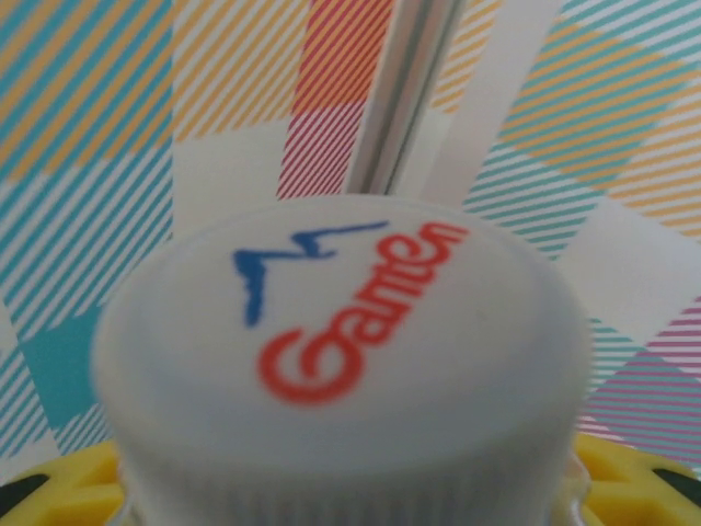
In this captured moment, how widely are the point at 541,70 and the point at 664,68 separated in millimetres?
69

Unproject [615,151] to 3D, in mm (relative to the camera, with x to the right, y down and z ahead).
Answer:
(182, -76, 286)

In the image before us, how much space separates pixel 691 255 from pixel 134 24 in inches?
13.60

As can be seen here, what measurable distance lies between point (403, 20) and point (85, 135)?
8.92 inches

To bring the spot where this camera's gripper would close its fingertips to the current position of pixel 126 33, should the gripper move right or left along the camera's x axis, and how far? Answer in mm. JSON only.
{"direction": "left", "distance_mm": 84}

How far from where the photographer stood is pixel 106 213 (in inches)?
8.02

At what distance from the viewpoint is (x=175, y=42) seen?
18.1 centimetres

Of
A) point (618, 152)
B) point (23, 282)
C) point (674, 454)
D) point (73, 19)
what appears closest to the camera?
point (73, 19)

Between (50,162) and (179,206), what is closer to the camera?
(50,162)

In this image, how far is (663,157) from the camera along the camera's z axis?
27.2cm

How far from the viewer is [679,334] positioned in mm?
307

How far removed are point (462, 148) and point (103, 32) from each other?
0.267 m

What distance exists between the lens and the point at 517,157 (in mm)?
326

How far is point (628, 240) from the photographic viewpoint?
303 mm

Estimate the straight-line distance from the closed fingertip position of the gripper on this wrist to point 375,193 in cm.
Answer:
30.7

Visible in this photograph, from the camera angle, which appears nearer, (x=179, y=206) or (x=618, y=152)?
(x=179, y=206)

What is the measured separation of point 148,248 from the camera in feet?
0.784

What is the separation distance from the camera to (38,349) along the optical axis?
0.218 m

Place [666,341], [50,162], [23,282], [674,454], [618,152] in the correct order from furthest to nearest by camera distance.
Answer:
[674,454] → [666,341] → [618,152] → [23,282] → [50,162]

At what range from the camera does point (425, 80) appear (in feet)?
1.061

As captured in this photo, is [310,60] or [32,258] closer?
[32,258]

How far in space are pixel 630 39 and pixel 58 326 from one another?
1.196 feet

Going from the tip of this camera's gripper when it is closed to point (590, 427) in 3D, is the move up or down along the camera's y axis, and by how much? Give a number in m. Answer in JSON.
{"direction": "down", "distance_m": 0.110}

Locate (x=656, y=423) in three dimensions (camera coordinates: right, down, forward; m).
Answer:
(0.251, 0.128, 0.342)

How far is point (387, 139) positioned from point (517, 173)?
10.6cm

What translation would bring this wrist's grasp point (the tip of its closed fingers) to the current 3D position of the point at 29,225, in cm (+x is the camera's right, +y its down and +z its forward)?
(-13.2, -5.1, 8.4)

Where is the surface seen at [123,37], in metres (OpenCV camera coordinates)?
(-0.085, -0.087, 0.164)
